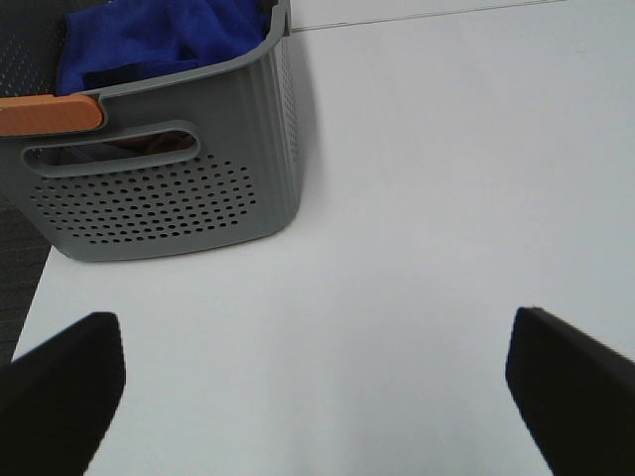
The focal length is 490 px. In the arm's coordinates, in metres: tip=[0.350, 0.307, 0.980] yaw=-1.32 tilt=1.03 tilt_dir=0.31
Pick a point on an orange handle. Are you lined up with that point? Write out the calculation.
Orange handle: at (50, 115)
Where the gripper would land if lowered vertically: below the image
Error right in the image ≈ -0.168 m
Error up in the image ≈ 0.183 m
Image right, in the arm's axes = (cos(yaw), sin(yaw)) = (cos(-1.32), sin(-1.32)) = (0.248, -0.969)
Image up, in the arm's axes = (-sin(yaw), cos(yaw)) = (0.969, 0.248)
Move = error right · image right + error up · image up = -0.168 · (0.248, -0.969) + 0.183 · (0.969, 0.248) = (0.136, 0.208) m
Goal = tip + move = (0.350, 0.307) + (0.136, 0.208) = (0.486, 0.515) m
Distance to move = √(0.136² + 0.208²) = 0.249 m
Lined up (within 0.02 m)? 0.249 ≥ 0.02, so no
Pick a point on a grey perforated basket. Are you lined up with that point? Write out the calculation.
Grey perforated basket: at (170, 197)
Where the gripper would land if lowered vertically: below the image
Error right in the image ≈ -0.125 m
Error up in the image ≈ 0.196 m
Image right, in the arm's axes = (cos(yaw), sin(yaw)) = (cos(-1.32), sin(-1.32)) = (0.248, -0.969)
Image up, in the arm's axes = (-sin(yaw), cos(yaw)) = (0.969, 0.248)
Move = error right · image right + error up · image up = -0.125 · (0.248, -0.969) + 0.196 · (0.969, 0.248) = (0.159, 0.170) m
Goal = tip + move = (0.350, 0.307) + (0.159, 0.170) = (0.509, 0.477) m
Distance to move = √(0.159² + 0.170²) = 0.233 m
Lined up (within 0.02 m)? 0.233 ≥ 0.02, so no
